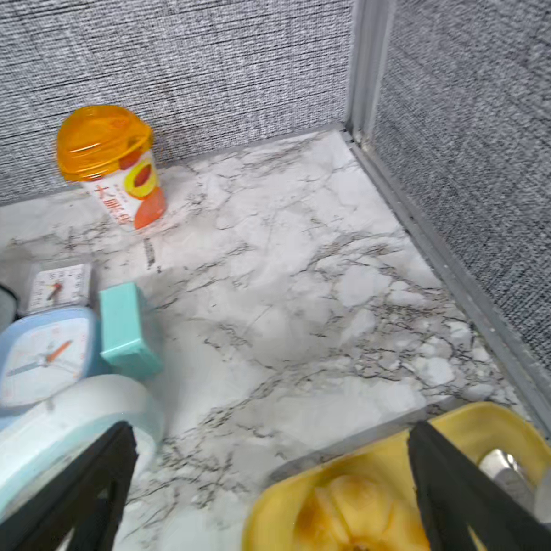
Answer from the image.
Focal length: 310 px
Question: I need to center on the bright blue alarm clock at (44, 352). Shift left or right? Tell me briefly.
Answer: The answer is left.

Question: Tell me the along-axis distance from the gripper's tips to the bright blue alarm clock at (44, 352). Tell me briefly.
Answer: The bright blue alarm clock at (44, 352) is 14.6 cm ahead.

